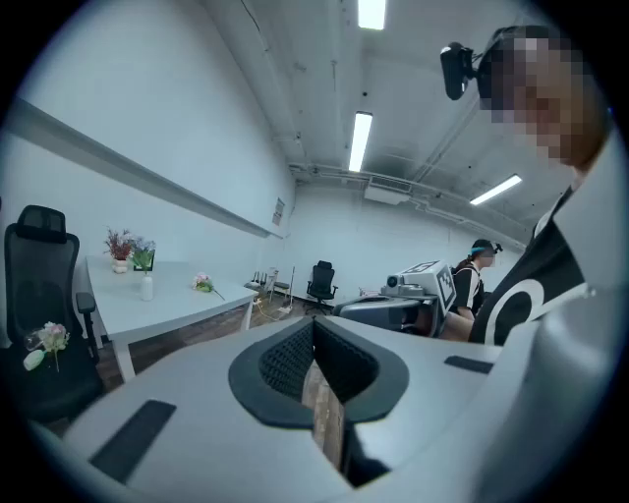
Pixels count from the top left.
* **point (224, 201) distance from viewpoint:** 1.58 m
* **point (357, 259) distance from viewpoint:** 3.36 m
* **point (404, 212) distance from viewpoint:** 3.35 m
* **point (419, 140) distance from viewpoint:** 1.80 m
* **point (321, 241) distance from viewpoint:** 3.53 m
* **point (316, 299) distance from viewpoint:** 3.32 m
* **point (222, 343) depth from viewpoint:** 0.06 m
* **dist point (419, 140) to point (321, 241):** 2.80 m
